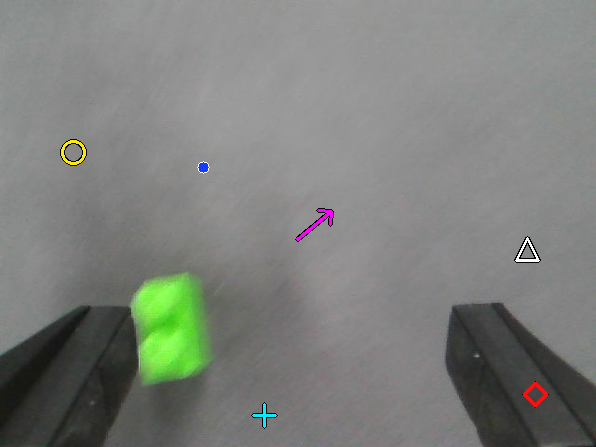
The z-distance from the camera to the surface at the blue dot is 35.8cm.
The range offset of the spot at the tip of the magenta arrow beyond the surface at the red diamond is 26.0cm.
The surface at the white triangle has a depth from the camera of 32.2cm.
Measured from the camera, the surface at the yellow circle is 37.0cm away.
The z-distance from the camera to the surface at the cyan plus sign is 30.6cm.
